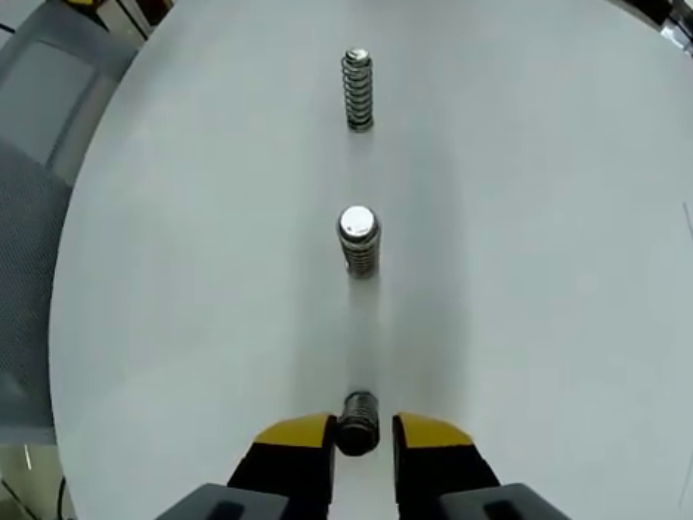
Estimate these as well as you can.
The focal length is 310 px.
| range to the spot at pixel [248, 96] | 202 mm |
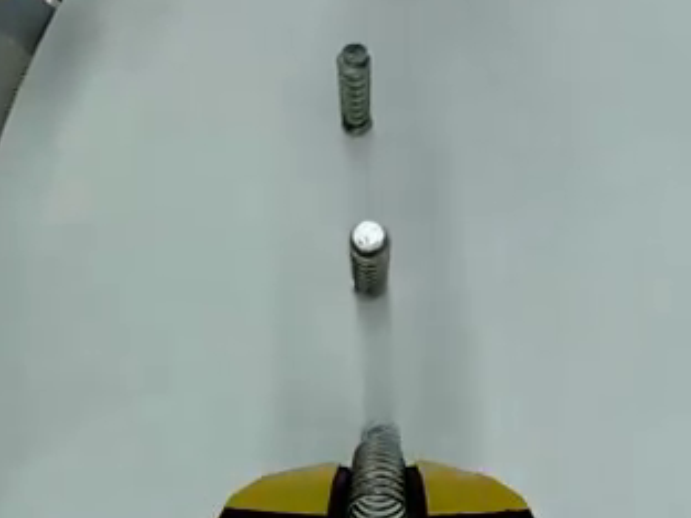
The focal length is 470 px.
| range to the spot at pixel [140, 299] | 226 mm |
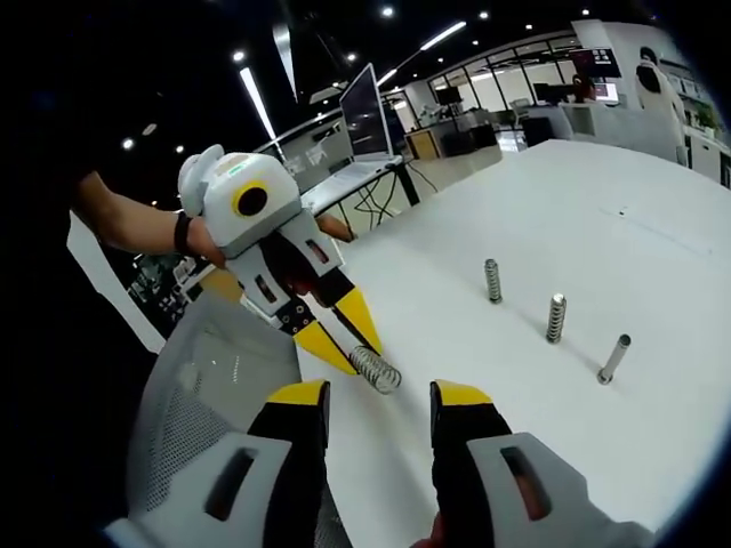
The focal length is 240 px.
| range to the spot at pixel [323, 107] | 4760 mm |
